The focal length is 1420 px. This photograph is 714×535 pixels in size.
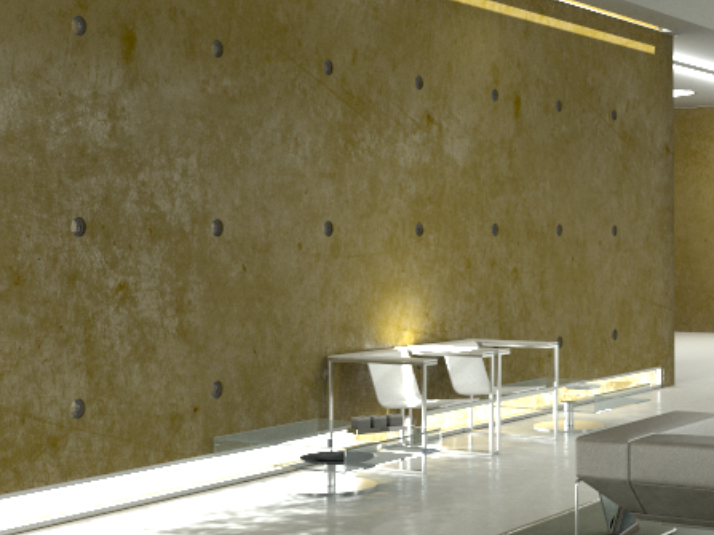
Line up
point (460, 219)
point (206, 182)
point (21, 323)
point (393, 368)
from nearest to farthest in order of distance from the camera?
point (21, 323) → point (206, 182) → point (393, 368) → point (460, 219)

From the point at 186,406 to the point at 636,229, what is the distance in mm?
5770

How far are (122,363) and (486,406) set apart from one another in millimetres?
3519

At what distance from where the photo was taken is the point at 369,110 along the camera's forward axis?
9186 millimetres

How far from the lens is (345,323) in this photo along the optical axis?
902 cm

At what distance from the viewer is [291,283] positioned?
858cm

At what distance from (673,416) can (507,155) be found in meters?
4.52

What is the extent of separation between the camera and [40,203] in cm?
706

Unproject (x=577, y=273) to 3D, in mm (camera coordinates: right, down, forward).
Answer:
(1803, 56, 11516)

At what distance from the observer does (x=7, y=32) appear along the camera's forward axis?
6.88m

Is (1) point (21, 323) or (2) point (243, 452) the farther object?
(2) point (243, 452)

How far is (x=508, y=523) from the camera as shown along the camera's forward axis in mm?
6924

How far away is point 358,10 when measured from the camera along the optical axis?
9.08 meters

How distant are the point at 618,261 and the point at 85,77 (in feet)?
20.1

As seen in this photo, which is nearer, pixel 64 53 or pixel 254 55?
pixel 64 53

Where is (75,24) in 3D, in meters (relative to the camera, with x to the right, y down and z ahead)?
(-1.39, -1.21, 7.26)

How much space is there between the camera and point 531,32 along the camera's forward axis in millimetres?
10869

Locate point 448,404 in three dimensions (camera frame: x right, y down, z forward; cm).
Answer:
(55, 83, 861)

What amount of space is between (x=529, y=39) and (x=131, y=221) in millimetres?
4408

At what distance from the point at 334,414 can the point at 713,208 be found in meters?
12.4

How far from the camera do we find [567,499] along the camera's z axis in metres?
7.51

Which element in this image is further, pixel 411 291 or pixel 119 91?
pixel 411 291

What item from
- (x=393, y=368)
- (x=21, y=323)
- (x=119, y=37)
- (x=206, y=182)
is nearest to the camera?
(x=21, y=323)
